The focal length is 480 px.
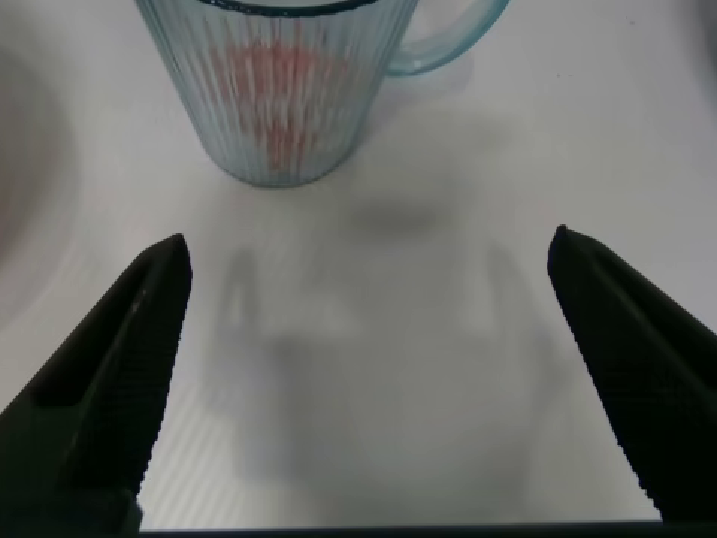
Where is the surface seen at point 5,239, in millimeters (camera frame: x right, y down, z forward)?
(-136, -11, 176)

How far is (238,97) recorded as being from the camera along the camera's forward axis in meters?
0.127

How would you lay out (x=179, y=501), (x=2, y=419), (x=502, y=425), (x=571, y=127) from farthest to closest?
(x=571, y=127)
(x=502, y=425)
(x=179, y=501)
(x=2, y=419)

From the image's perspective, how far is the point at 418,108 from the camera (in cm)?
21.8

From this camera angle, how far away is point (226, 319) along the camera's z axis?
183mm

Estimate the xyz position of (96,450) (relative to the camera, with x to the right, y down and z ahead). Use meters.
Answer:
(-0.040, 0.028, 0.071)

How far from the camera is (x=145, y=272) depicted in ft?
0.318

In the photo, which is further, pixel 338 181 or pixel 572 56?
pixel 572 56

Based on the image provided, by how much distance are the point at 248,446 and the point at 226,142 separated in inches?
4.24

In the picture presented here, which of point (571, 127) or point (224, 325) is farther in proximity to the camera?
point (571, 127)

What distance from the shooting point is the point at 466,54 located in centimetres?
22.9

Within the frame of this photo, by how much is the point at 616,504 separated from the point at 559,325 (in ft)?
0.230

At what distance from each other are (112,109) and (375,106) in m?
0.112

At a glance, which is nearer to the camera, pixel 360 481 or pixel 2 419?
pixel 2 419

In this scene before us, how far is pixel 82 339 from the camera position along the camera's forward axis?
0.080m

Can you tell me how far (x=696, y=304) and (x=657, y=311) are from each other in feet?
0.510

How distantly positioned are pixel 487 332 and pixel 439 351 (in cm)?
2.2

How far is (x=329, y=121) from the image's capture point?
149mm

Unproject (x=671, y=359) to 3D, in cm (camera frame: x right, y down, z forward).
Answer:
(5.2, 1.5, 8.2)

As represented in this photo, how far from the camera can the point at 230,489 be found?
0.168 m

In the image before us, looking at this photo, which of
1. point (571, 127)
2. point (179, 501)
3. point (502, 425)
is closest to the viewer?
point (179, 501)

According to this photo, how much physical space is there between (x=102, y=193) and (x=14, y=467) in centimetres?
14.8

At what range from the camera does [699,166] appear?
23.4cm
